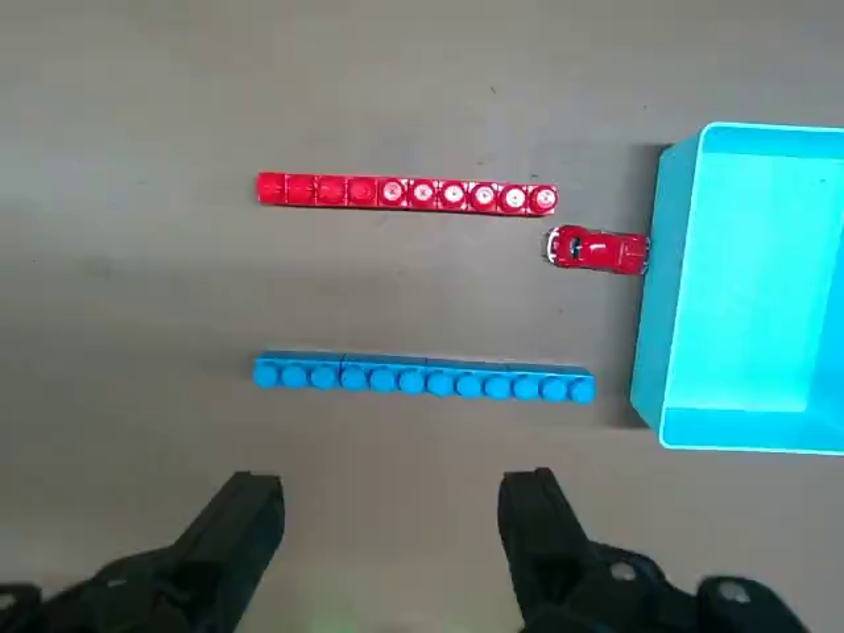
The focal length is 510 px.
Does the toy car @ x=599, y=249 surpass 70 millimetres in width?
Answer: No.
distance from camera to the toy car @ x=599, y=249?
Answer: 558 millimetres.
